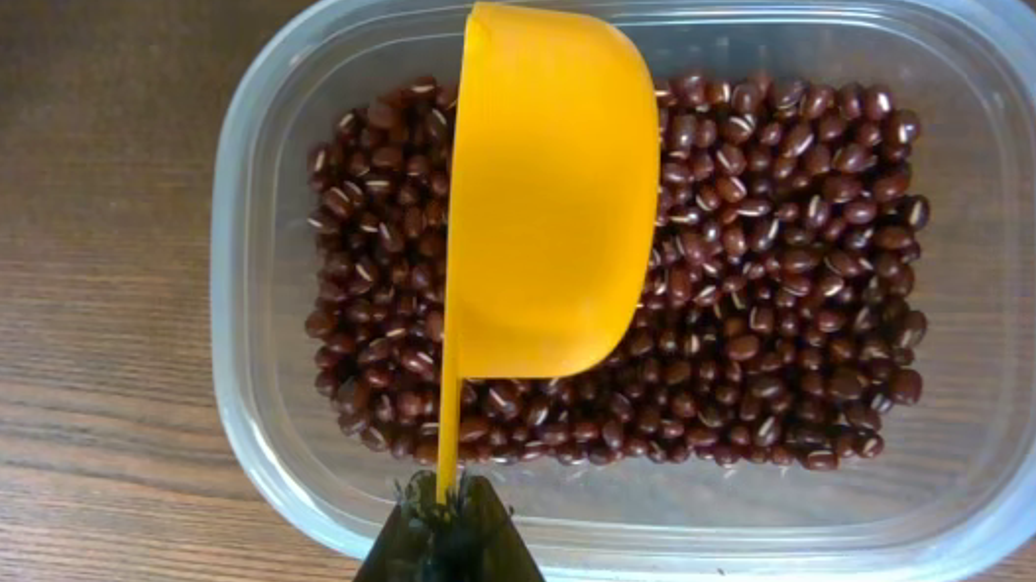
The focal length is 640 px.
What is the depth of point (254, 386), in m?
0.130
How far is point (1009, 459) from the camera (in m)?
0.113
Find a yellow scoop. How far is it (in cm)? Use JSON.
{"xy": [557, 132], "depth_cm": 9.7}
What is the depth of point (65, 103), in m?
0.215
